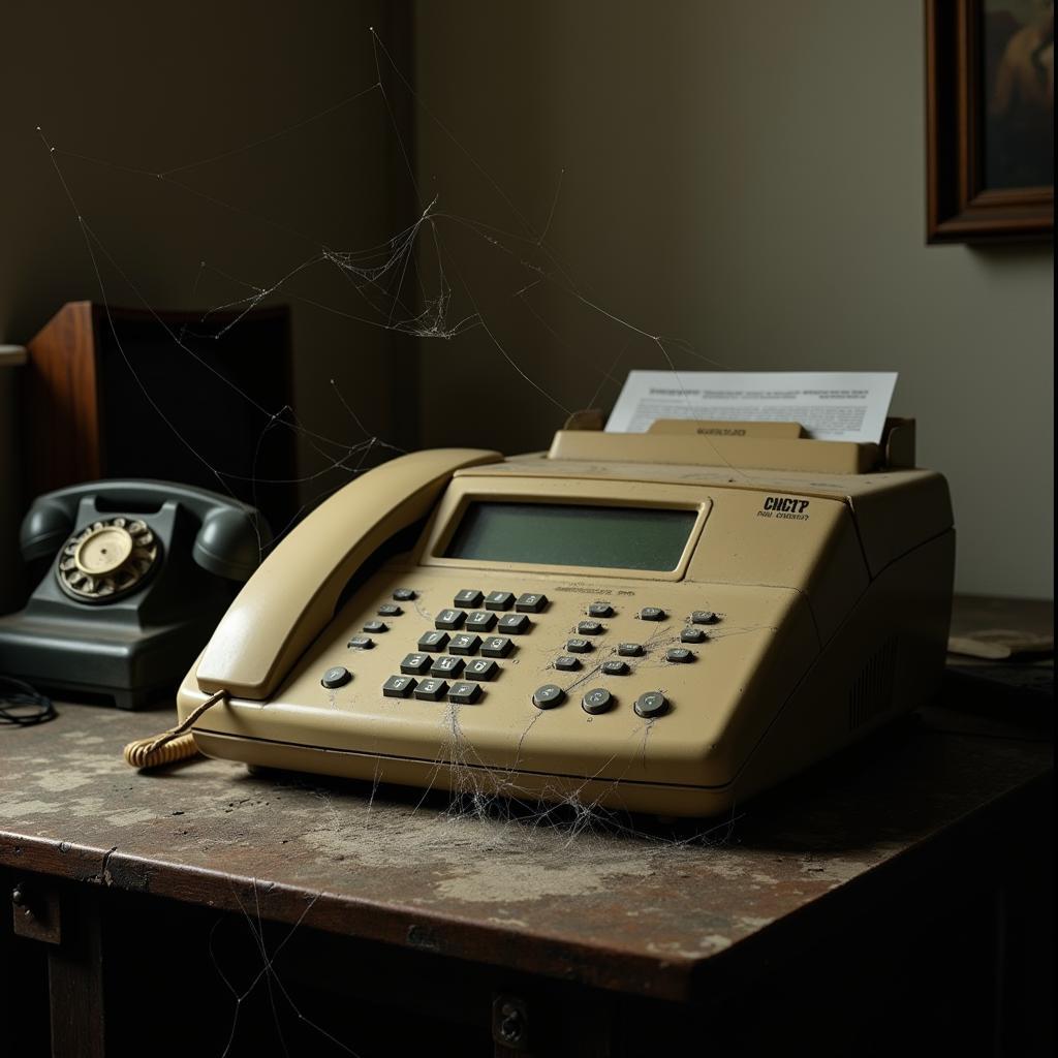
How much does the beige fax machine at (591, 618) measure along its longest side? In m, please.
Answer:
0.42
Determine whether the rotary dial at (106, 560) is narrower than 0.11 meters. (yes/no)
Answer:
yes
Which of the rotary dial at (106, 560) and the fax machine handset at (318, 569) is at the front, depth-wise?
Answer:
fax machine handset
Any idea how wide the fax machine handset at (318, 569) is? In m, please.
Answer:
0.04
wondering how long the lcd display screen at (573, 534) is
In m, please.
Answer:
0.13
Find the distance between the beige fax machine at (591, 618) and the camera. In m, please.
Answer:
1.14
